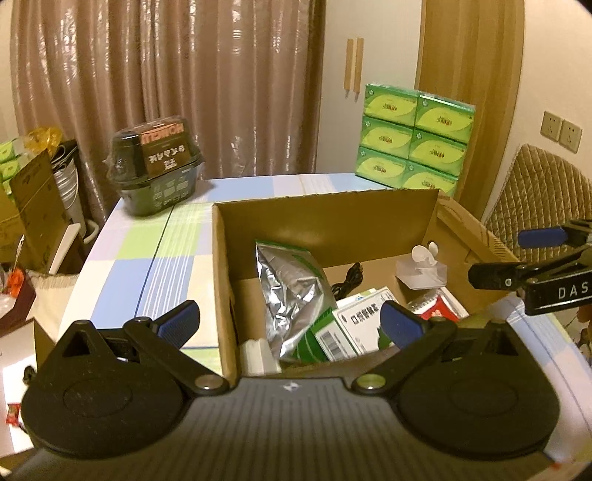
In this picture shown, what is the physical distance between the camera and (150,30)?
86.2cm

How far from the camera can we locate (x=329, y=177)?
657 millimetres

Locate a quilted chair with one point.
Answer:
(536, 195)

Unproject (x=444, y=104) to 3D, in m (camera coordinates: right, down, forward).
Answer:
(0.322, -0.267, 0.473)

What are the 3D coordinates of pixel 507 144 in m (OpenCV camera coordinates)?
(0.801, -0.320, 0.754)

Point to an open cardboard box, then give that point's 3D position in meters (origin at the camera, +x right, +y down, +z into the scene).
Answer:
(326, 221), at (0.041, -0.011, 0.344)

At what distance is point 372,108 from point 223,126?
946 millimetres

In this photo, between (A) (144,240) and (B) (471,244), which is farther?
(A) (144,240)

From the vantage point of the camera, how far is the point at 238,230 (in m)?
0.32

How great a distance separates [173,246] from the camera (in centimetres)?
42.0

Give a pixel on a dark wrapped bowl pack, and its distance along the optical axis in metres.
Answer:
[159,170], 0.437 metres

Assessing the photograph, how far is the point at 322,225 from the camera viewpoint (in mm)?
347

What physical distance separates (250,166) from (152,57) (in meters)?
0.79

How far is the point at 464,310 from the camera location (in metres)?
0.32

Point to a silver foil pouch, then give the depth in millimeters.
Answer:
(292, 296), 257 millimeters

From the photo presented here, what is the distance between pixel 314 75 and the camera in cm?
121.1

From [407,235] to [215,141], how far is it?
1.20 m

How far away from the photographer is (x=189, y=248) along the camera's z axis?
1.372ft

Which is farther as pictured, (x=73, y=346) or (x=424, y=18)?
(x=424, y=18)

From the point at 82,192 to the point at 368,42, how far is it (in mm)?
1524

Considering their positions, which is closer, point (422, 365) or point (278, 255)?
point (422, 365)
